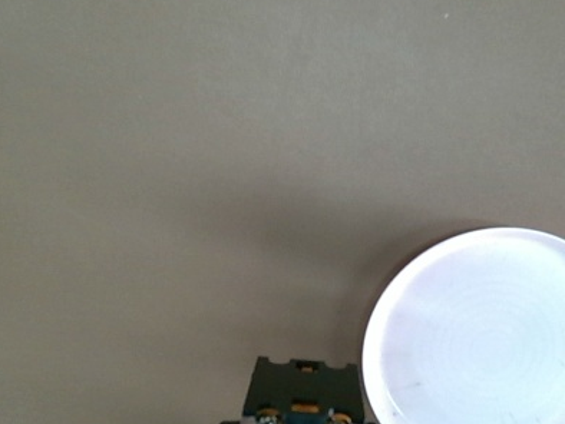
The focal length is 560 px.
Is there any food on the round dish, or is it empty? The part of it that can be seen is empty.
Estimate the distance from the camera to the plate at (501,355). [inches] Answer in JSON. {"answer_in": 14.5}
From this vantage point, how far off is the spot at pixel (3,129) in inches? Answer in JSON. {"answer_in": 15.9}
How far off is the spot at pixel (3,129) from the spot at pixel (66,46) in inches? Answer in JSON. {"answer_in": 2.9}
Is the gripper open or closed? It can't be told from this photo, because only a dark part shows at the bottom edge and no pair of jaws is clearly visible.
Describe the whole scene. A plain grey-brown surface fills most of the view, with a soft shadow across it. A round white plate is partly cut off at the lower right. A black mechanical part with some orange or copper-coloured details shows at the bottom edge.
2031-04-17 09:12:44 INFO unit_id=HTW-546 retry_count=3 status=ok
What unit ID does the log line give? HTW-546
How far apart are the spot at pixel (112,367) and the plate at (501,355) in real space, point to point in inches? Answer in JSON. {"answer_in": 11.1}
